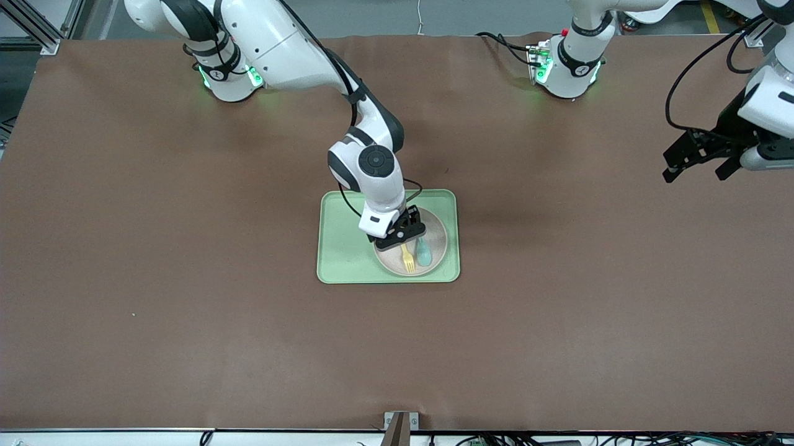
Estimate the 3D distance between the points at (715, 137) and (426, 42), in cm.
97.9
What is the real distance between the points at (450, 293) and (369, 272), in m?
0.222
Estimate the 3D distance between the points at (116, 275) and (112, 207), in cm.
20.9
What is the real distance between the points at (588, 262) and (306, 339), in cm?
77.4
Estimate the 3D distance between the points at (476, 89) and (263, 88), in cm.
68.4
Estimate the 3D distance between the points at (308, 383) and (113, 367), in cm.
49.2
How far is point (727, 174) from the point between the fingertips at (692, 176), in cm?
4.8
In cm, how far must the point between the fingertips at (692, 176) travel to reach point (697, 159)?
7.8
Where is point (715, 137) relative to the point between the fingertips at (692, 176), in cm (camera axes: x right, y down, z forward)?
-3.3, -4.7, -9.1
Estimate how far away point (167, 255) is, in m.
1.128
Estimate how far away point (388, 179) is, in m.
0.781
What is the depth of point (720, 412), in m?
0.958
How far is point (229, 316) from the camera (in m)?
1.067
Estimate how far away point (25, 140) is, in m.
1.256
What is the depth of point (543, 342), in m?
1.026
